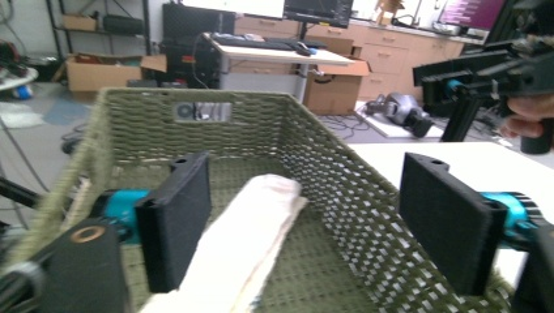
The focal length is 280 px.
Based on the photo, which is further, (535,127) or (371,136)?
(371,136)

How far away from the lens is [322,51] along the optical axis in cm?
181.8

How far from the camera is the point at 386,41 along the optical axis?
2.785m

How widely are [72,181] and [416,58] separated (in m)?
3.393

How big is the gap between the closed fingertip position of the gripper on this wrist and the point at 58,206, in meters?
0.171

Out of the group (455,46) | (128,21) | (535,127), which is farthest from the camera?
(455,46)

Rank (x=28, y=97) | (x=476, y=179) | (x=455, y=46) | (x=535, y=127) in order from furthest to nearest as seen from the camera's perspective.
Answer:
(x=455, y=46) > (x=28, y=97) > (x=476, y=179) > (x=535, y=127)

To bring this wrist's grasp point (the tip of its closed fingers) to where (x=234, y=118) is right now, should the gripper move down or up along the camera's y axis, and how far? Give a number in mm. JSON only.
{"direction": "up", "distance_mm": 64}

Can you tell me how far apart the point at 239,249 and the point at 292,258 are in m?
0.057

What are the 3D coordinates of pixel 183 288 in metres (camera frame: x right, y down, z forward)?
(-0.080, 0.116, 0.245)

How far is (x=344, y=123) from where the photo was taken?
2501 mm

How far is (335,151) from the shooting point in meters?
0.323

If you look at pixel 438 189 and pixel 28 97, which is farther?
pixel 28 97

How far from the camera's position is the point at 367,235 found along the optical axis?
275 millimetres

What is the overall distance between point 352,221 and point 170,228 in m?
0.257

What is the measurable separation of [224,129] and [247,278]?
9.36 inches

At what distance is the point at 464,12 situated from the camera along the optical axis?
307.0 cm

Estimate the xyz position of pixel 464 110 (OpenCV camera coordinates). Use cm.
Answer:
(95.2, -22.9, 141.8)

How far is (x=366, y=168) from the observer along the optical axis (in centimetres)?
27.4

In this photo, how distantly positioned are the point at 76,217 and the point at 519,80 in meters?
0.360

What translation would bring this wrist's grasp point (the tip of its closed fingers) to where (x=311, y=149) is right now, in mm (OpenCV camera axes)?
(36, -15, 263)

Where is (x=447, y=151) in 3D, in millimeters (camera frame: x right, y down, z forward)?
(401, -8, 657)

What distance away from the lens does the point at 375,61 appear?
9.395 feet

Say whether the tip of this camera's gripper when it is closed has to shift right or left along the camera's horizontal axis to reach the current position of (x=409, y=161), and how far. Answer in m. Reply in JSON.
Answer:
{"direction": "right", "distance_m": 0.035}

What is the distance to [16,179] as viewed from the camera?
1.344 m

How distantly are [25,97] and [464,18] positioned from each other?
4.228 m

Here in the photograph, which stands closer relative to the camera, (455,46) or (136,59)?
(136,59)
